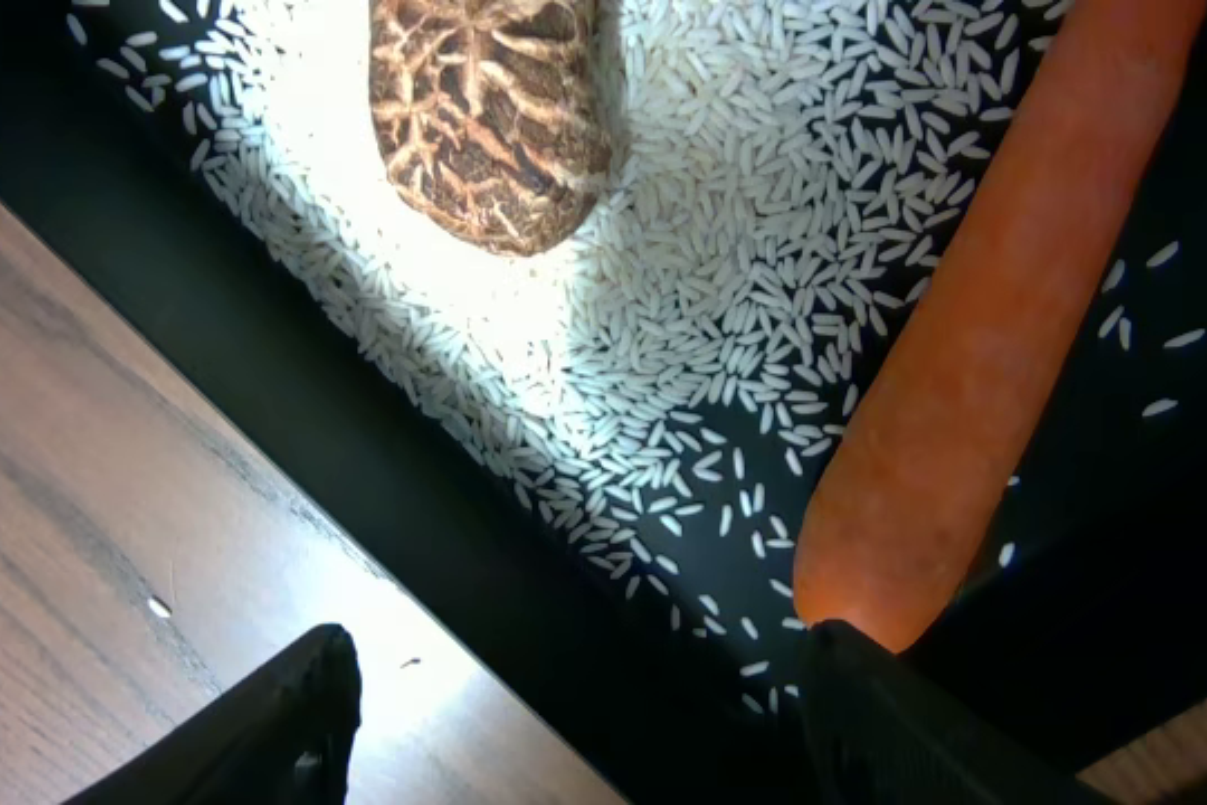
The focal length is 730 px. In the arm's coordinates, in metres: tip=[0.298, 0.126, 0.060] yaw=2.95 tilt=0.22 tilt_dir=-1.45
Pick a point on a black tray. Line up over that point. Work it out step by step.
Black tray: at (1134, 613)
Going straight down, the gripper lands at: (597, 481)
Gap right in the image ~ 0.104 m
Gap up in the image ~ -0.015 m
Image right, in the arm's axes = (cos(yaw), sin(yaw)) = (cos(2.95), sin(2.95)) = (-0.982, 0.190)
Image up, in the arm's axes = (-sin(yaw), cos(yaw)) = (-0.190, -0.982)
Move = gap right * image right + gap up * image up = 0.104 * (-0.982, 0.190) + (-0.015) * (-0.190, -0.982) = (-0.099, 0.034) m
Target = tip + move = (0.298, 0.126) + (-0.099, 0.034) = (0.199, 0.160) m
Length of the move = sqrt((-0.099)**2 + 0.034**2) = 0.105 m
Already lined up (within 0.02 m)? 0.105 >= 0.02, so no
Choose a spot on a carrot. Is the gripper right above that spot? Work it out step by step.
Carrot: at (939, 428)
Going straight down, the gripper lands at: (597, 481)
Gap right in the image ~ 0.061 m
Gap up in the image ~ 0.022 m
Image right, in the arm's axes = (cos(yaw), sin(yaw)) = (cos(2.95), sin(2.95)) = (-0.982, 0.190)
Image up, in the arm's axes = (-sin(yaw), cos(yaw)) = (-0.190, -0.982)
Move = gap right * image right + gap up * image up = 0.061 * (-0.982, 0.190) + 0.022 * (-0.190, -0.982) = (-0.064, -0.010) m
Target = tip + move = (0.298, 0.126) + (-0.064, -0.010) = (0.234, 0.116) m
Length of the move = sqrt((-0.064)**2 + (-0.010)**2) = 0.065 m
Lined up (within 0.02 m)? 0.065 >= 0.02, so no
